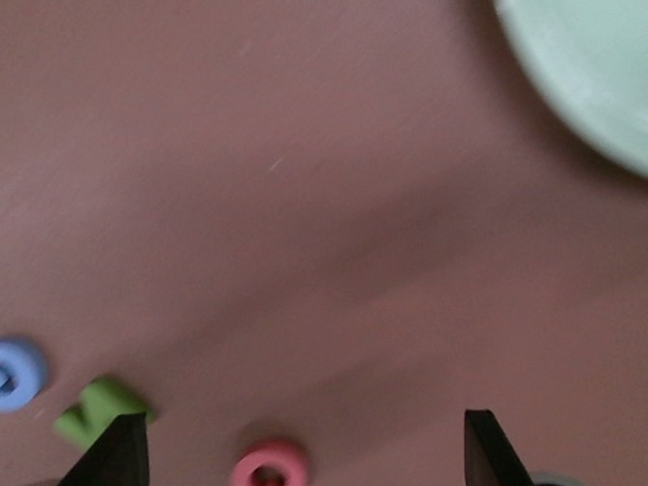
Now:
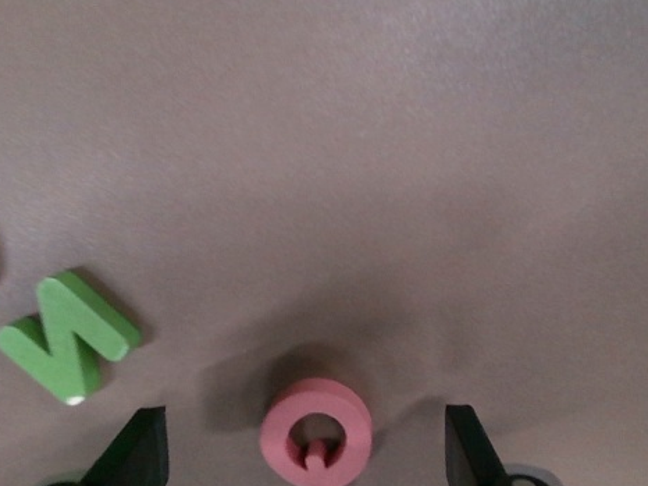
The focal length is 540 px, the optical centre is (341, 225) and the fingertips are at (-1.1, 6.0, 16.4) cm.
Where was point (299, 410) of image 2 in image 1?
[258, 461]
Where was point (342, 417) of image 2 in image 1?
[288, 464]
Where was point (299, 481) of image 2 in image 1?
out of view
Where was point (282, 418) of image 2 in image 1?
[246, 467]
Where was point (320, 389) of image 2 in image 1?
[274, 446]
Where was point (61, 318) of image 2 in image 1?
[99, 407]
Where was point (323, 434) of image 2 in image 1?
[276, 475]
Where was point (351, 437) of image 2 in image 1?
[293, 476]
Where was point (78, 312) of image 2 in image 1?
[110, 401]
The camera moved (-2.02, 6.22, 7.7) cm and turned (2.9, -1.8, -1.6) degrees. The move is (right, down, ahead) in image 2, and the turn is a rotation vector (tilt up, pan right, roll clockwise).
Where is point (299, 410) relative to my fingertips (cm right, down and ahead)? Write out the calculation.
Match in image 1: (258, 461)
Lens distortion: small
Without the rotation = (258, 461) rotated by (-2.9, 1.8, 1.6) degrees = (266, 491)
Parallax in y = 491 - 410 = 81 px
Pixels from centre = 491 - 225 = 266 px
Depth = (focal length × move down - pixels from centre × move ahead) / parallax = (540 × 6.22 - 266 × 7.7) / 81 = (3358.8 - 2048.2) / 81 = 1310.6 / 81 = 16.2 cm
Right of the camera = (x - centre x) × depth / focal length = (299 - 341) × 16.2 / 540 = -1.3 cm
Down from the camera = (y - centre y) × depth / focal length = (410 - 225) × 16.2 / 540 = 5.5 cm
From the fingertips = (right, down, depth) - fingertips = (-1.3, 5.5, 16.2) - (-1.1, 6.0, 16.4) = (-0.2, -0.5, -0.2) cm
Between the fingers? yes
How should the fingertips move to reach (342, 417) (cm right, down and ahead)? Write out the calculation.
Match in image 1: (288, 464)
Lens distortion: small
Without the rotation = (288, 464) rotated by (-2.9, 1.8, 1.6) degrees = (297, 495)
Parallax in y = 495 - 417 = 78 px
Pixels from centre = 495 - 225 = 270 px
Depth = (focal length × move down - pixels from centre × move ahead) / parallax = (540 × 6.22 - 270 × 7.7) / 78 = (3358.8 - 2079) / 78 = 1279.8 / 78 = 16.4 cm
Right of the camera = (x - centre x) × depth / focal length = (342 - 341) × 16.4 / 540 = 0.0 cm
Down from the camera = (y - centre y) × depth / focal length = (417 - 225) × 16.4 / 540 = 5.8 cm
From the fingertips = (right, down, depth) - fingertips = (0.0, 5.8, 16.4) - (-1.1, 6.0, 16.4) = (1.1, -0.2, 0.0) cm
Between the fingers? yes
